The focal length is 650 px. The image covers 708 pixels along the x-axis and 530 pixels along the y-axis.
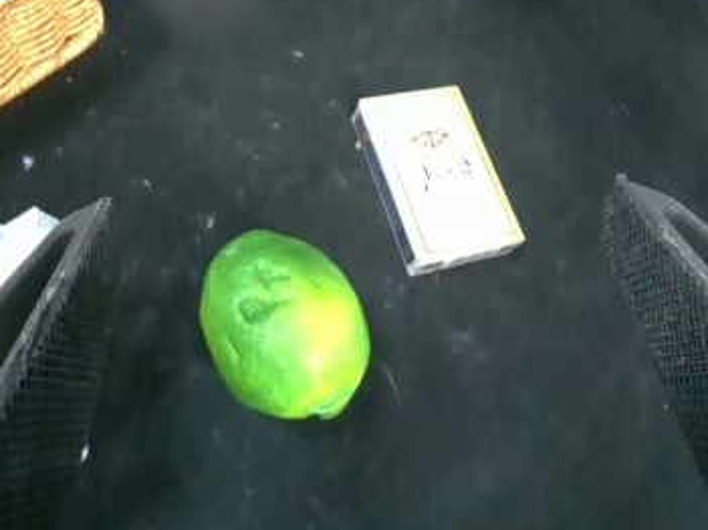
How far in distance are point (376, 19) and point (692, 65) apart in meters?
0.23

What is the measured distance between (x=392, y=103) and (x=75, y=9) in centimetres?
16.7

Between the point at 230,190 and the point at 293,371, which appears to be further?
the point at 230,190

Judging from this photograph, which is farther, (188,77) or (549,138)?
(549,138)

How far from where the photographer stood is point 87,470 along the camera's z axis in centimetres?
26.1

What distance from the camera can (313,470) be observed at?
287mm

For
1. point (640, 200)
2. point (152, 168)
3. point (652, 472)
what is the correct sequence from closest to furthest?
point (640, 200) → point (152, 168) → point (652, 472)

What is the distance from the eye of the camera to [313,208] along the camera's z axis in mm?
334

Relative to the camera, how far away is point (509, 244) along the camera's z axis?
0.34 metres

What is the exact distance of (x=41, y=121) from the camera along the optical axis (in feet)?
1.00

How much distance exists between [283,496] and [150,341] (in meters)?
0.09

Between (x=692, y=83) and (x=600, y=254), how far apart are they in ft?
0.55

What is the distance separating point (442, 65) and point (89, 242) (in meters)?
0.33

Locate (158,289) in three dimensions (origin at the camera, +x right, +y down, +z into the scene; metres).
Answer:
(-0.090, 0.011, 0.296)

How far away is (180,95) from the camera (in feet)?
1.10

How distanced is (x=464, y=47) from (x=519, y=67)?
0.123 ft

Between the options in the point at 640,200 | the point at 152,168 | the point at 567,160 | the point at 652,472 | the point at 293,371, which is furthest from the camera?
the point at 567,160

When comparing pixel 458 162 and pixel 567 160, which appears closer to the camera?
pixel 458 162

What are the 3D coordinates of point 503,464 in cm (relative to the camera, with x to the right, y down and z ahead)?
(6.9, 9.3, 31.4)

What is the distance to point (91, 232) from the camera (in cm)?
10.3

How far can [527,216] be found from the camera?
1.218 feet

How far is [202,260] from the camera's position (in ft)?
1.00

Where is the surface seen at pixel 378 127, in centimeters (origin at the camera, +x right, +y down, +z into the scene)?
(1.2, -7.3, 34.3)
